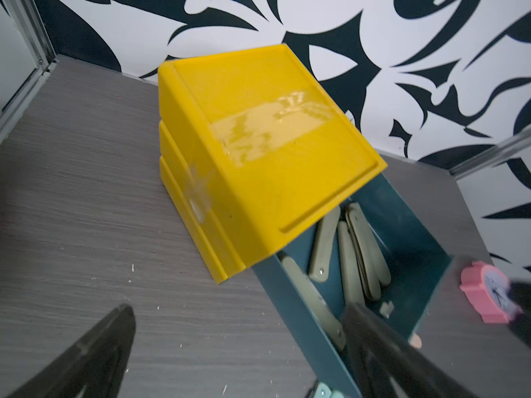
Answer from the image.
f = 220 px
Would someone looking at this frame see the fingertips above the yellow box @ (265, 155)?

no

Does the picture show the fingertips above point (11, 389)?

yes

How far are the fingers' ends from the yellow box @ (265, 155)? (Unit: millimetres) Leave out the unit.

141

